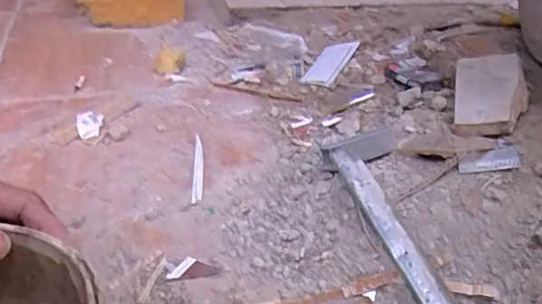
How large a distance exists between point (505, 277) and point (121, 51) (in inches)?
28.71

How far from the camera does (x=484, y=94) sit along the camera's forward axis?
2.335 feet

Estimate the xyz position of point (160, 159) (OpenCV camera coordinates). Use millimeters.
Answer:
(-142, 9, 723)

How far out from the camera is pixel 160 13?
3.438 ft

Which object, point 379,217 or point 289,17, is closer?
point 379,217

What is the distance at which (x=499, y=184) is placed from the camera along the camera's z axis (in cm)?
58.5

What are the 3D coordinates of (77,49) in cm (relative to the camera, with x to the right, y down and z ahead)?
(-33.4, -17.8, 97.2)

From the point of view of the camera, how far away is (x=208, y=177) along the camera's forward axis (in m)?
0.695

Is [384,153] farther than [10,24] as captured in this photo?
No

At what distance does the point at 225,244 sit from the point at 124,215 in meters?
0.127

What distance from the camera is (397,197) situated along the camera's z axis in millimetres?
598

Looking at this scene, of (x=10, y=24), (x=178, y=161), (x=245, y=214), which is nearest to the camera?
(x=245, y=214)

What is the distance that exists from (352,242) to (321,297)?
0.243 ft

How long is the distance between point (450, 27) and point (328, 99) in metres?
0.302

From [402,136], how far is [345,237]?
18.8cm

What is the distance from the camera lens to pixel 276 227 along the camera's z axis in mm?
608

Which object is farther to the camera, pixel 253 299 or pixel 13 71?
pixel 13 71

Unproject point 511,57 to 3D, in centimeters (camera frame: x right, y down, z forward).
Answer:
(36.6, -14.4, 80.0)

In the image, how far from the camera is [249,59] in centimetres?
96.3

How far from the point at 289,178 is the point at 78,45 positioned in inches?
20.24

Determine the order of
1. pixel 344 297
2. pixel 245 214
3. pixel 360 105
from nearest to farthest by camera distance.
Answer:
pixel 344 297, pixel 245 214, pixel 360 105

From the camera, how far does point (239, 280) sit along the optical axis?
557mm

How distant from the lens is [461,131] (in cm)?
66.8
